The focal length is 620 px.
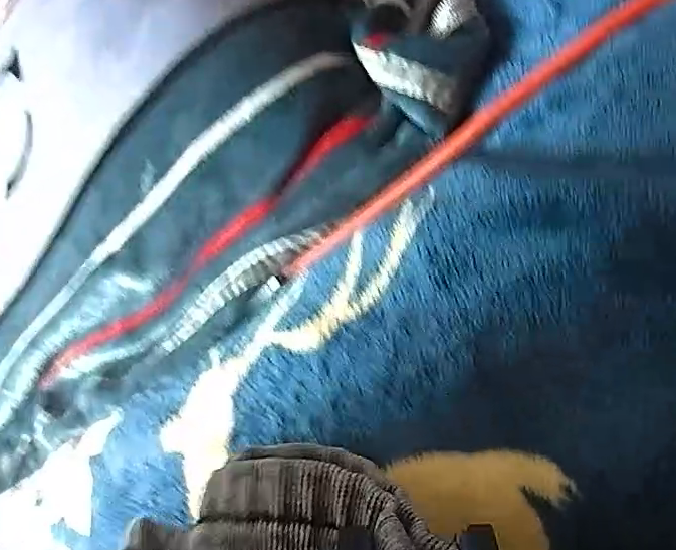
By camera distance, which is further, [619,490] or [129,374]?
[129,374]

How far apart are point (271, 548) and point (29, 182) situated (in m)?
0.34

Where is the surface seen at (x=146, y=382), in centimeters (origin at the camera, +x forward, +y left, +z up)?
(30.6, 10.0, -5.2)

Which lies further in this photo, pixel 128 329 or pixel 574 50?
pixel 128 329

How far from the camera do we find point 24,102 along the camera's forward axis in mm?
371

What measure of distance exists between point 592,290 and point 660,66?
0.07 m

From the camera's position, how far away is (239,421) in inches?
8.92

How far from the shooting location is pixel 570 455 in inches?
4.98

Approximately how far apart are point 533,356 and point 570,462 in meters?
0.03

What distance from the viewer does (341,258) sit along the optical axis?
0.23 m

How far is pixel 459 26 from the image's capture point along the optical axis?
224mm

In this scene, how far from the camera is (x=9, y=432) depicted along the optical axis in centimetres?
43.4

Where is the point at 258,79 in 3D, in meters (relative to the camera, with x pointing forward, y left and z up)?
(0.255, 0.035, 0.084)

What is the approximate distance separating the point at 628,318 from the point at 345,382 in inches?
3.65

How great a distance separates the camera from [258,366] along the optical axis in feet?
0.77

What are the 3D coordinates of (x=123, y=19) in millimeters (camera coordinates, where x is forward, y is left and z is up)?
(307, 119, 143)

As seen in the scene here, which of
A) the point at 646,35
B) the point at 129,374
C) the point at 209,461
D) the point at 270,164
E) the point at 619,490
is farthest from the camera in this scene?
the point at 129,374

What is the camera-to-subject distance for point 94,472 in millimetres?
311

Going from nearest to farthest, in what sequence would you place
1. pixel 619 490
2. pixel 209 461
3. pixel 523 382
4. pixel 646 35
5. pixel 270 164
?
1. pixel 619 490
2. pixel 523 382
3. pixel 646 35
4. pixel 209 461
5. pixel 270 164

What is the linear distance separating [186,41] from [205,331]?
138mm

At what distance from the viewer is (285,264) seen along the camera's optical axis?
253 millimetres

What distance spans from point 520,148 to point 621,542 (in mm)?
125

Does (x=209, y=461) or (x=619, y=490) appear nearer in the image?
(x=619, y=490)
